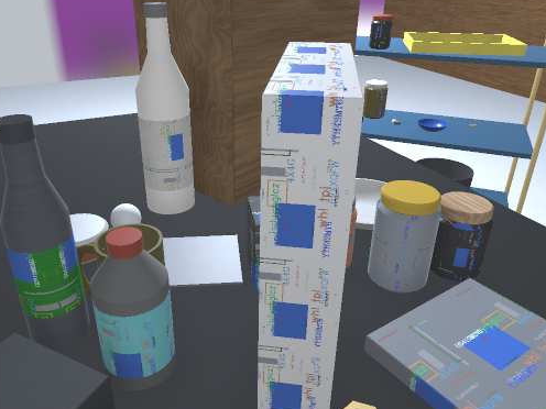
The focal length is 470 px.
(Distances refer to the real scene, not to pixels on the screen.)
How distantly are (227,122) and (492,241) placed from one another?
412mm

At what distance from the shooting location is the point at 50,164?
88.7 cm

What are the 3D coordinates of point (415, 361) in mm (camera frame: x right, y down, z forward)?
(131, 145, 447)

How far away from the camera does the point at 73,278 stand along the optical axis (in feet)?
1.491

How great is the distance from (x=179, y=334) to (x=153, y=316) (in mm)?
101

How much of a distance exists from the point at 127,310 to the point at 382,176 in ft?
1.961

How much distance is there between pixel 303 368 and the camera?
34.9 centimetres

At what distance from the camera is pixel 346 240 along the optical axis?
0.295 metres

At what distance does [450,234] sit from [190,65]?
43.3 centimetres

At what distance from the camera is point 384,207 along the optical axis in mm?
538

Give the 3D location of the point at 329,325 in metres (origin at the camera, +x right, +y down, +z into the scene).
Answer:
(0.038, 0.083, 0.328)

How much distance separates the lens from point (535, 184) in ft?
8.359

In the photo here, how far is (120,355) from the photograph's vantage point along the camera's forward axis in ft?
1.342

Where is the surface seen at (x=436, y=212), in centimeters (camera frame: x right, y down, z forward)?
(17.9, 0.9, 53.1)

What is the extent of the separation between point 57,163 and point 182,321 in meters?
0.538

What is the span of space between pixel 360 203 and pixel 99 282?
473 millimetres

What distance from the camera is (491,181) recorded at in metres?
2.560

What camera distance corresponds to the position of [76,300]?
0.465 m
